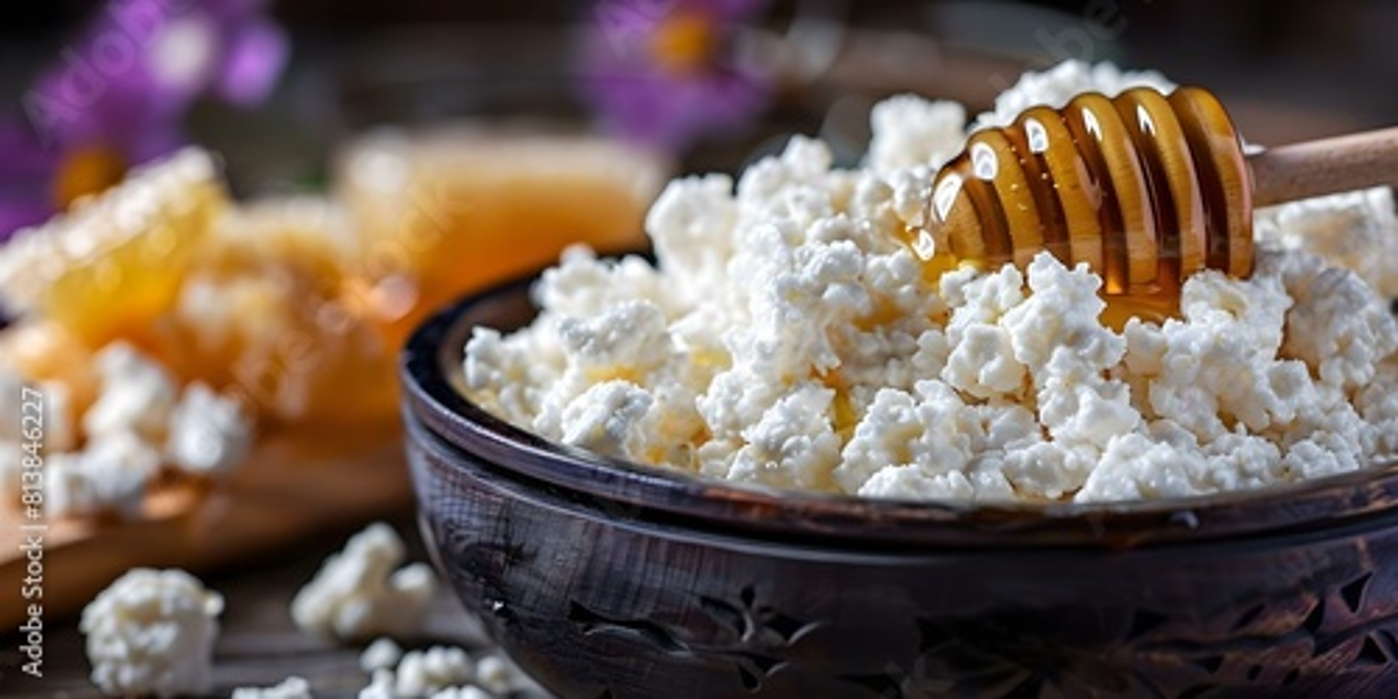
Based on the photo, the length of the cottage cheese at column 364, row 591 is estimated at 2.1 centimetres.
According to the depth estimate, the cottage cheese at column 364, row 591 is 40.6 centimetres from the camera.
